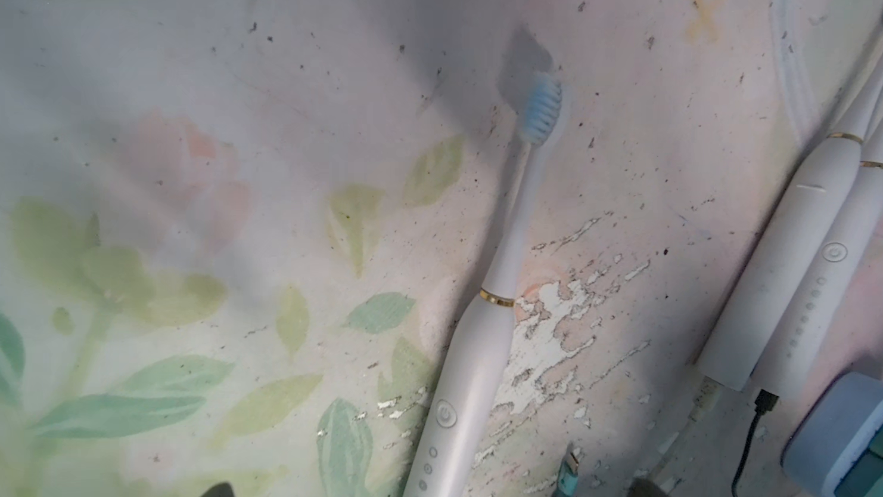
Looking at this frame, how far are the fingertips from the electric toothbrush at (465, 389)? Around 6.3cm, I'd say.
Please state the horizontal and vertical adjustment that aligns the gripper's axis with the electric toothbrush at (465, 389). Shift 1.3cm right and 2.5cm down.
